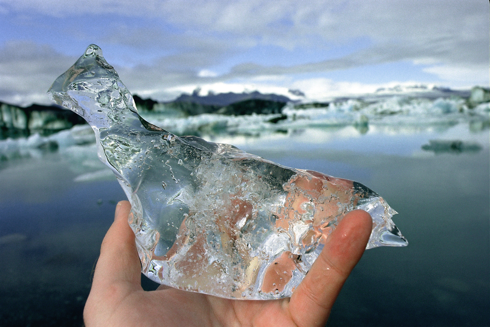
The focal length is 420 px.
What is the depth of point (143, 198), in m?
0.264
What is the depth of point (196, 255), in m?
0.264
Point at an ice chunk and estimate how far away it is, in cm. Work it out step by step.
Position in the image: (212, 199)
Endpoints: (48, 91), (401, 246)
Apparent size = √((401 − 48)² + (246 − 91)²) = 386 px
True size ≈ 24.0 cm
Distance = focal length × true size ÷ apparent size = 420 × 24.0 ÷ 386 = 26.1 cm
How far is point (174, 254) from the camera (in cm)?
26.5
